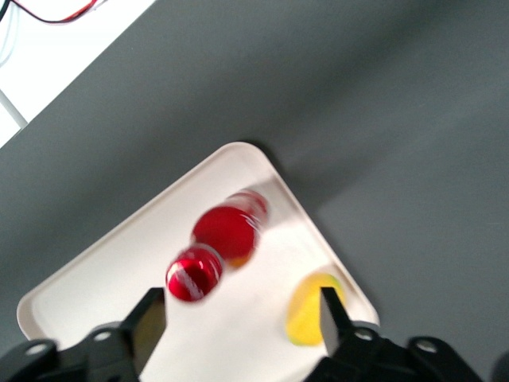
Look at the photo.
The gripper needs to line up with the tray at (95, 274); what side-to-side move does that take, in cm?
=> left: 18.2 centimetres
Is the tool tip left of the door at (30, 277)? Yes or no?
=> can't see any door
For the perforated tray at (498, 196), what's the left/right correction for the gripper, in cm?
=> can't see any perforated tray
